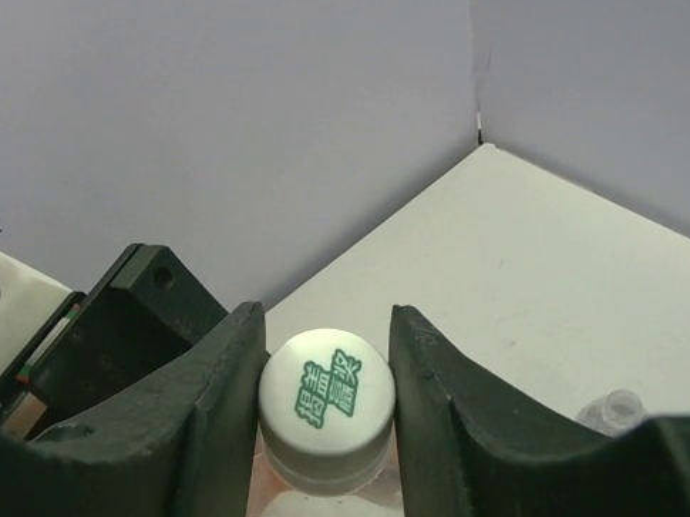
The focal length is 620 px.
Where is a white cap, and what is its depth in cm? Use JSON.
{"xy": [326, 388], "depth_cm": 12.7}
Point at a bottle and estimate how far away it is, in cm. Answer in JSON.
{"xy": [615, 412], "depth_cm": 49.9}
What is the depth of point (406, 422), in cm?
11.1
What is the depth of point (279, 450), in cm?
12.3
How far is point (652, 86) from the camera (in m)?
0.738
